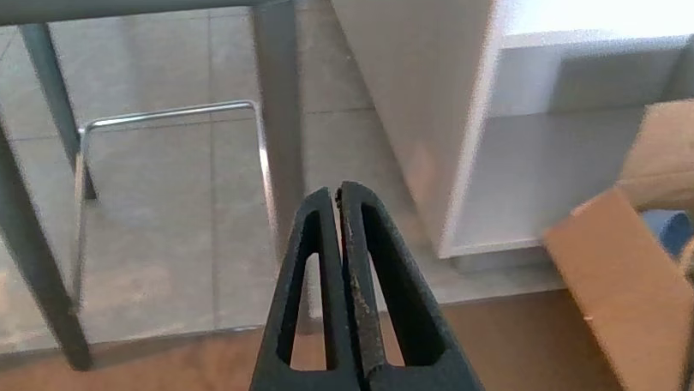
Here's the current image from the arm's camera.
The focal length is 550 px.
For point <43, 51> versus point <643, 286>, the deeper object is point <43, 51>.
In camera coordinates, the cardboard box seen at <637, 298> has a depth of 28.0 in.
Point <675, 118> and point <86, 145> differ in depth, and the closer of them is point <675, 118>.
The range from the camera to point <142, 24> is 64.3 in.
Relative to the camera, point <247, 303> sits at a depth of 35.2 in.
